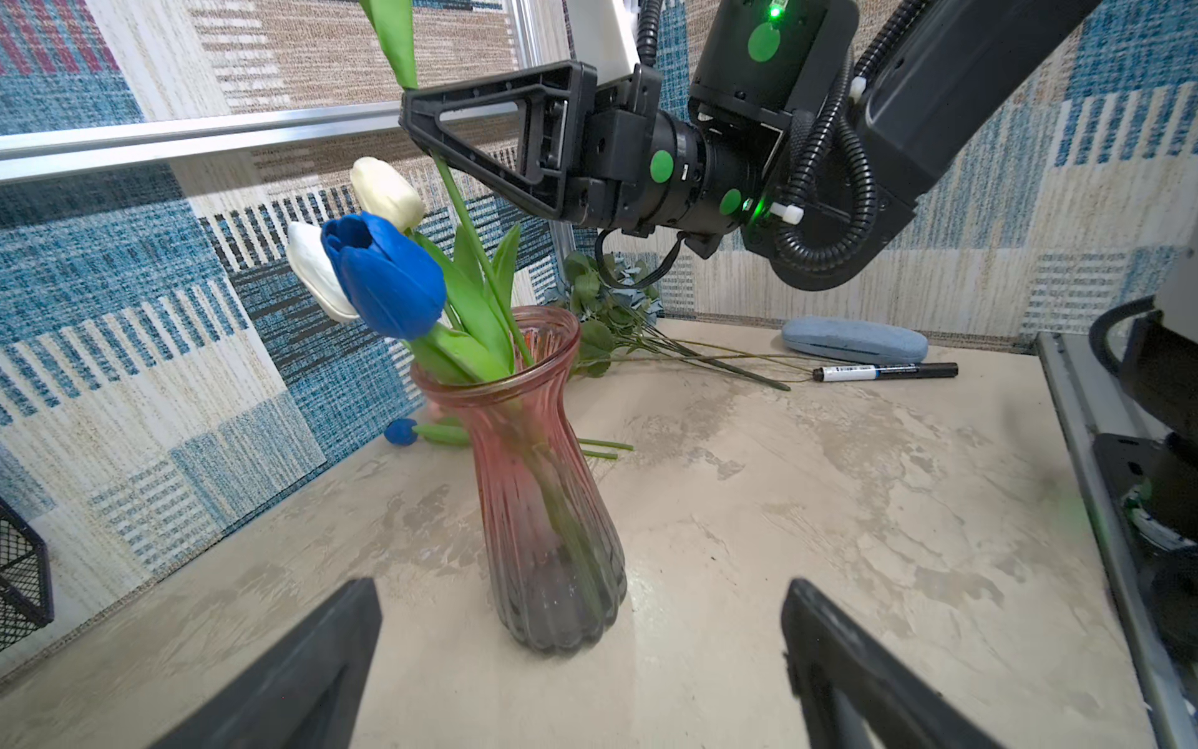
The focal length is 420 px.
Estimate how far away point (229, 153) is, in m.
0.473
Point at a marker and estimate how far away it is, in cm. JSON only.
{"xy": [938, 367], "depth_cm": 48.1}
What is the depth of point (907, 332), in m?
0.519
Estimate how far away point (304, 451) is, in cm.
57.4
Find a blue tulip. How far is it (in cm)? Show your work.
Position in the image: (389, 276)
Endpoints: (348, 298), (419, 247)
Size in pixels = sqrt((419 - 348)**2 + (298 - 247)**2) = 87 px
True size ~ 2.9 cm
Distance from the camera = focal length * true size / size in pixels = 420 * 2.9 / 87 = 14.0 cm
